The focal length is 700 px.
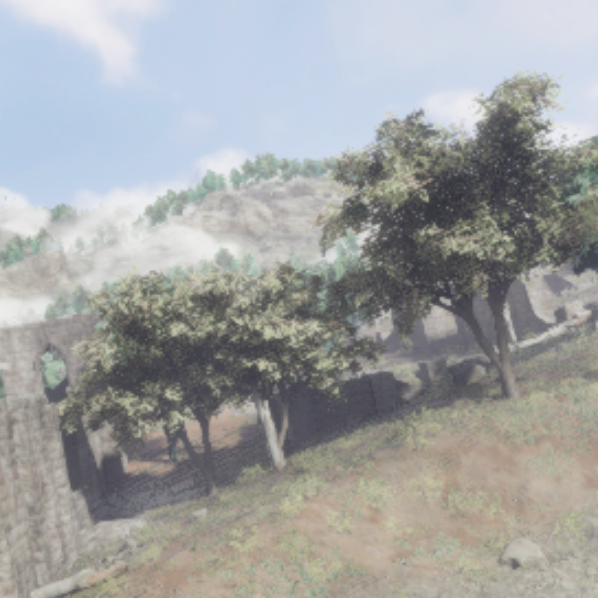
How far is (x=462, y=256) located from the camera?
91.0 ft

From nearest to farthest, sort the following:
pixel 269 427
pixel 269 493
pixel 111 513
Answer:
pixel 269 493 < pixel 269 427 < pixel 111 513

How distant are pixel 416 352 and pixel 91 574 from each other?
164ft

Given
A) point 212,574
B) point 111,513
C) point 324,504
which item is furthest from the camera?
point 111,513

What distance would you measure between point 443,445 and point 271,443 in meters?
7.07

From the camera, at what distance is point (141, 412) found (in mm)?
28014

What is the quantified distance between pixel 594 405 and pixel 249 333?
512 inches

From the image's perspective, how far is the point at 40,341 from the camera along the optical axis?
4147cm

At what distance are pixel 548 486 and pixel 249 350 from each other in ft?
38.7

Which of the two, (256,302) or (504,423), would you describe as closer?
(504,423)

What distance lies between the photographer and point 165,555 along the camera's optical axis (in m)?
20.3

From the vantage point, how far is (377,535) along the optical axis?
827 inches

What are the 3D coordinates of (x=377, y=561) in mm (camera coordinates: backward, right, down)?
(-19758, 2146, 7564)

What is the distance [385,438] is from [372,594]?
10.2 meters

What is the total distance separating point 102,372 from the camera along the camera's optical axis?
97.8 ft

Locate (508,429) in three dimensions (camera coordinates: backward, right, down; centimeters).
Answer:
(-2517, 727, 475)

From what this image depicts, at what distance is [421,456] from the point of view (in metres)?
24.1

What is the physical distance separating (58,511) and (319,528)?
1093cm

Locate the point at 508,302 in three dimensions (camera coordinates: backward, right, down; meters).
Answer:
(-53.62, 15.27, 0.57)

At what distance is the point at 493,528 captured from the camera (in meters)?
21.7

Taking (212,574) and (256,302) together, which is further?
(256,302)

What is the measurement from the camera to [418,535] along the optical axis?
2145cm

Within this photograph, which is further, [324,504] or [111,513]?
[111,513]
